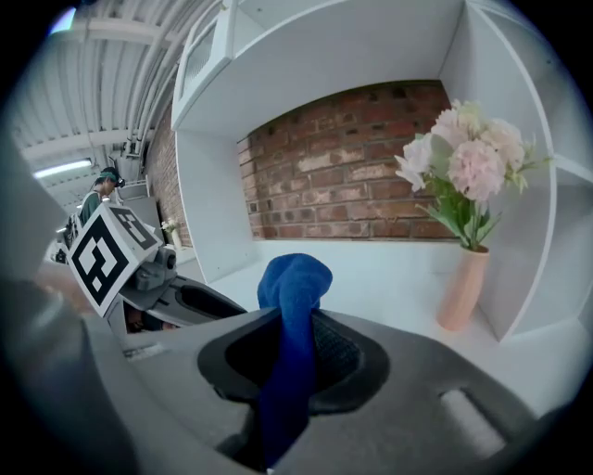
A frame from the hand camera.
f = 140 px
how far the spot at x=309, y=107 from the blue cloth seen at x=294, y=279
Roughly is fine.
55 cm

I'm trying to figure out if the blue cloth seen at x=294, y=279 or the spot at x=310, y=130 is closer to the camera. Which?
the blue cloth seen at x=294, y=279

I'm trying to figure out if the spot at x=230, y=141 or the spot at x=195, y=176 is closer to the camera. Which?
the spot at x=195, y=176

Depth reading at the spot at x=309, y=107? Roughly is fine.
38 cm

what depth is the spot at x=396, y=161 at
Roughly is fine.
32 cm

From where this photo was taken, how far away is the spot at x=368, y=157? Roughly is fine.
35 cm

